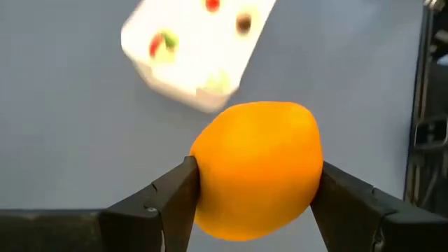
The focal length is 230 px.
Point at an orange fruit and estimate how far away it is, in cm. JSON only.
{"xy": [257, 148], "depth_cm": 8.2}
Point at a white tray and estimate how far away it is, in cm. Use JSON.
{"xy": [215, 50], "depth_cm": 34.4}
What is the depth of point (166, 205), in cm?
6.4
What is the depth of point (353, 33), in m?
0.409
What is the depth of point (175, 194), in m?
0.070
